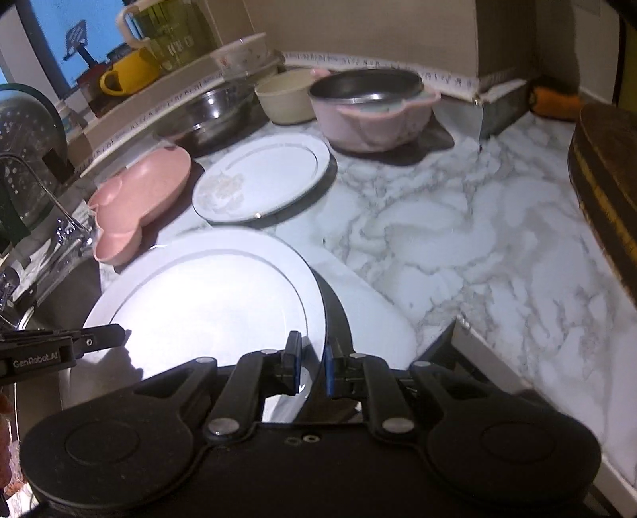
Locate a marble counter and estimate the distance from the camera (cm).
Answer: column 457, row 222, 22.2 cm
